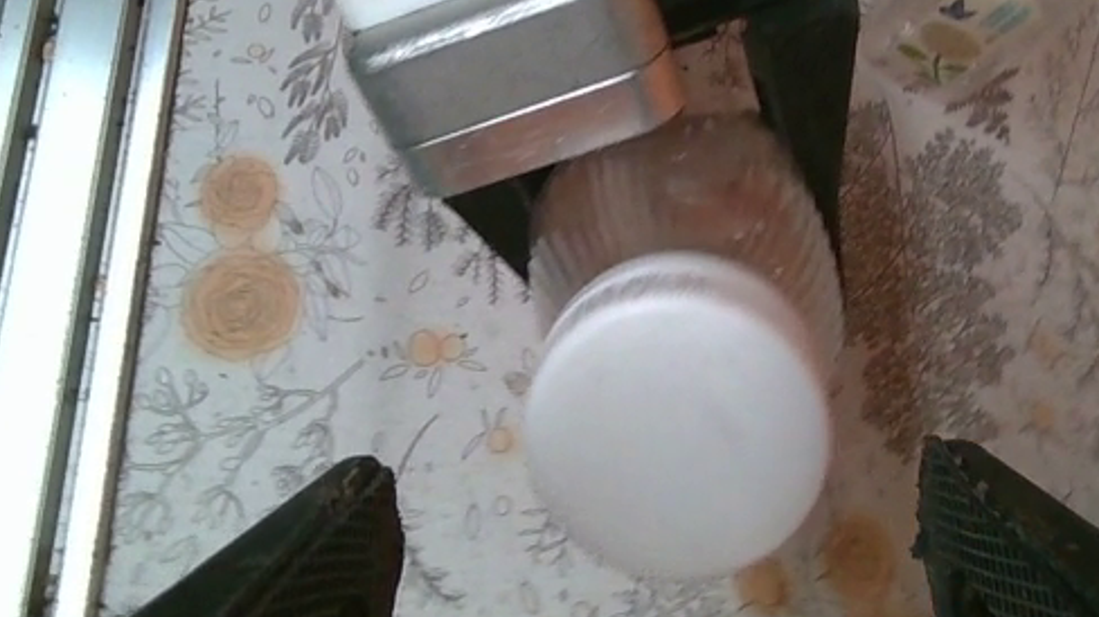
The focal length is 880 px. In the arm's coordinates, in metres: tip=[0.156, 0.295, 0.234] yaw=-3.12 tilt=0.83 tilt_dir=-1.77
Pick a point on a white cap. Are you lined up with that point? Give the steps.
White cap: at (676, 417)
Going straight down, the gripper lands at: (623, 490)
Gap right in the image: about 0.006 m
Gap up in the image: about 0.009 m
Image right, in the arm's axes = (cos(yaw), sin(yaw)) = (cos(-3.12), sin(-3.12)) = (-1.000, -0.022)
Image up, in the arm's axes = (-sin(yaw), cos(yaw)) = (0.022, -1.000)
Move = gap right * image right + gap up * image up = 0.006 * (-1.000, -0.022) + 0.009 * (0.022, -1.000) = (-0.006, -0.009) m
Goal = tip + move = (0.156, 0.295) + (-0.006, -0.009) = (0.150, 0.286) m
Distance to move = sqrt((-0.006)^2 + (-0.009)^2) = 0.011 m
Lined up (within 0.02 m)? 0.011 < 0.02, so yes
